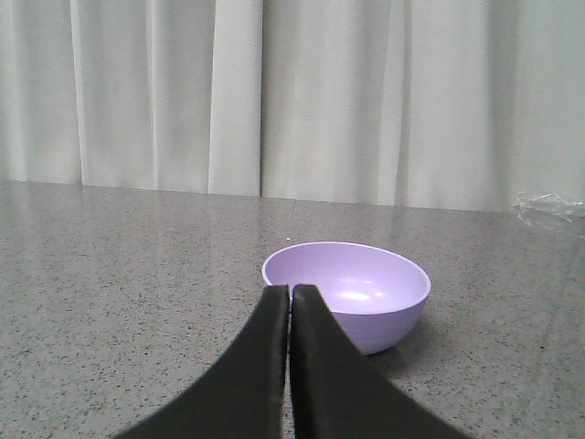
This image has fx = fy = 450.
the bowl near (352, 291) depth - 42 cm
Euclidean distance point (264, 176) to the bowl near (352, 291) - 43 cm
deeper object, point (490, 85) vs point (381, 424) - point (490, 85)
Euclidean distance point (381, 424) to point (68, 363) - 33 cm
